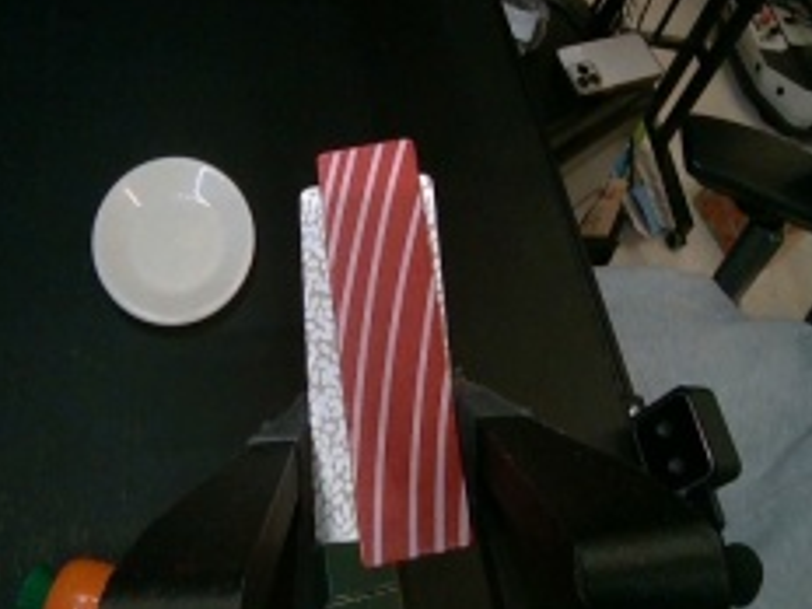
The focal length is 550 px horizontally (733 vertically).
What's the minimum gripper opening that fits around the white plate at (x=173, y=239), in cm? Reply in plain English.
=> The true width of the white plate at (x=173, y=239) is 10.1 cm.
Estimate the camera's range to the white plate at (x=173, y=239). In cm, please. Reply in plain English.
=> The white plate at (x=173, y=239) is at a depth of 36.5 cm.
